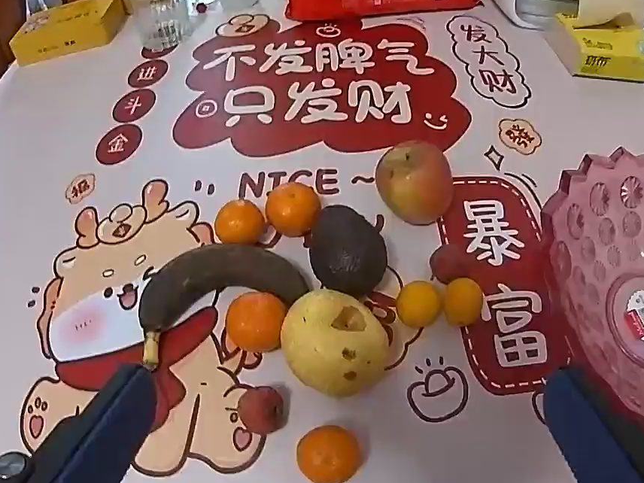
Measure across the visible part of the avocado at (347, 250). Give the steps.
Physical size ≈ 5.9 cm
Edge pixels: (310, 239), (387, 262)
Size in pixels = √((387 - 310)² + (262 - 239)²) = 80 px
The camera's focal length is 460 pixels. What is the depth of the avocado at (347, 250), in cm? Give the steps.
Depth = focal length × physical size / size in pixels = 460 × 5.9 / 80 = 33.9 cm
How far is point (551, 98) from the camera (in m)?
0.512
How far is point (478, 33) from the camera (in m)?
0.594
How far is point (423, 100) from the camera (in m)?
0.500
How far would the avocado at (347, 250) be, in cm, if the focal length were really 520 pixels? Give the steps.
Depth = focal length × physical size / size in pixels = 520 × 5.9 / 80 = 38.4 cm
